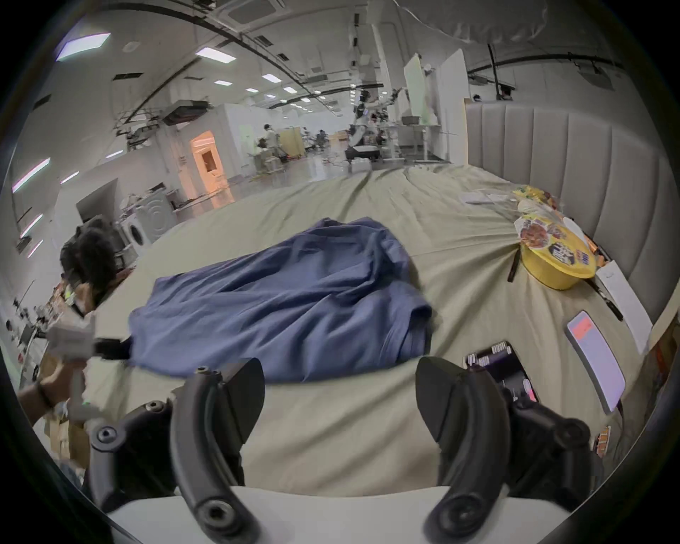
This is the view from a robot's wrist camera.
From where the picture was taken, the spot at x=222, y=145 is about 204 inches away.
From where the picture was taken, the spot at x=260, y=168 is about 221 inches away.
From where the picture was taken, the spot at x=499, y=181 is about 22 inches away.
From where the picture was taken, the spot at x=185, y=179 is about 206 inches away.
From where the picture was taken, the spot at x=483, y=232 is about 14 inches away.
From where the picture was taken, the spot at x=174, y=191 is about 203 inches away.
